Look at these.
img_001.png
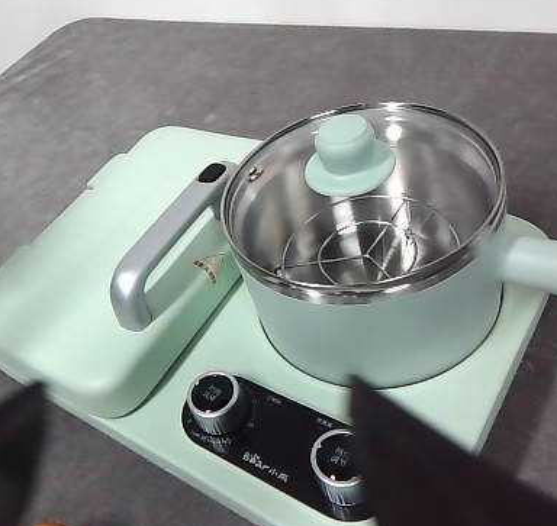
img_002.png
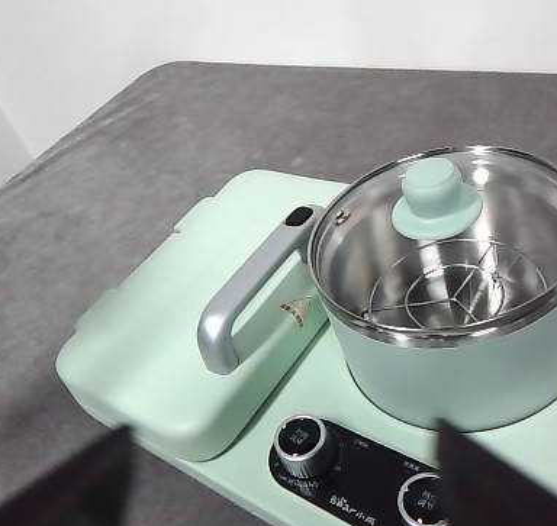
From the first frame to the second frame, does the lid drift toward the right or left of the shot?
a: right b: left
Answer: a
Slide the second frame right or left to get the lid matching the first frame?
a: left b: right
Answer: a
